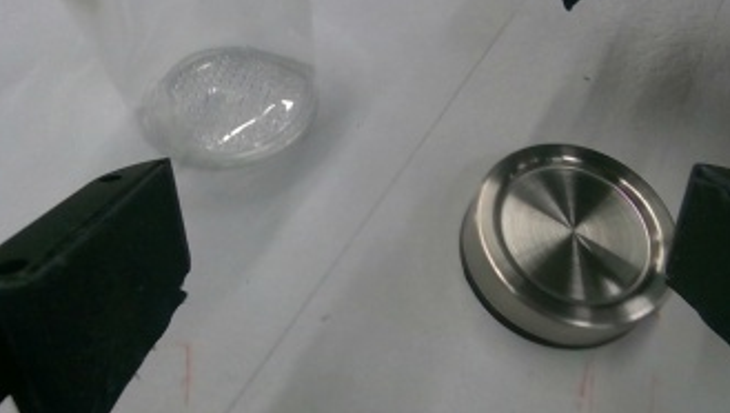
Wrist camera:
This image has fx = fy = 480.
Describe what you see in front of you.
A white surface with a thin diagonal line holds a brushed metal disc with a raised rim on the right and a transparent item with a rounded, textured end at the upper left. Your two dark gripper fingers reach in from the left and right edges, with the right one close to the metal disc.
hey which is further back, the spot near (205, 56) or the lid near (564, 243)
spot near (205, 56)
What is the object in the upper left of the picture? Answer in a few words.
A clear, see-through container
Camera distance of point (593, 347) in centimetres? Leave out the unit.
15.6
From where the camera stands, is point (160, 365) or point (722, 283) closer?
point (722, 283)
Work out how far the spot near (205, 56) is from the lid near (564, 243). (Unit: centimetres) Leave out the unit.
17.2
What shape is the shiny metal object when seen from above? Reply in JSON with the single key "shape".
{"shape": "round"}
